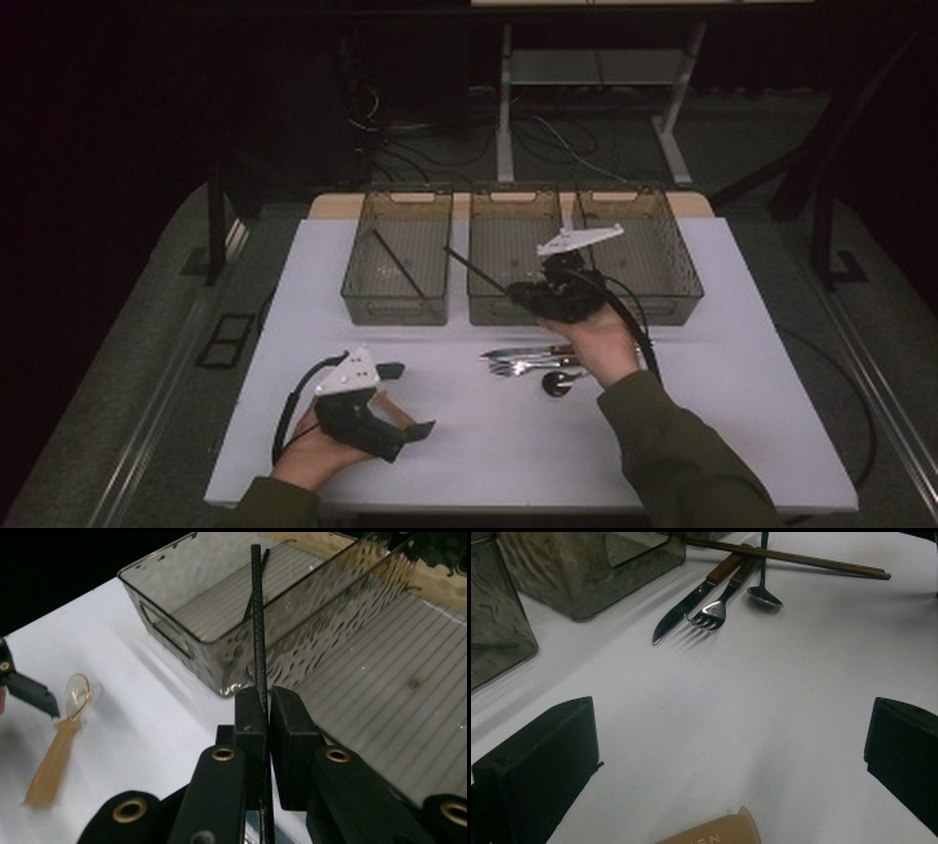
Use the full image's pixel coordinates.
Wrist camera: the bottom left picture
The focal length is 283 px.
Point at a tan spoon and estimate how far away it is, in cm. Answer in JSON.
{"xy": [58, 747], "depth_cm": 24.9}
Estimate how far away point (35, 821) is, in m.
0.226
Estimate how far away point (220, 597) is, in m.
0.358
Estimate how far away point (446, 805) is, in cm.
5.5
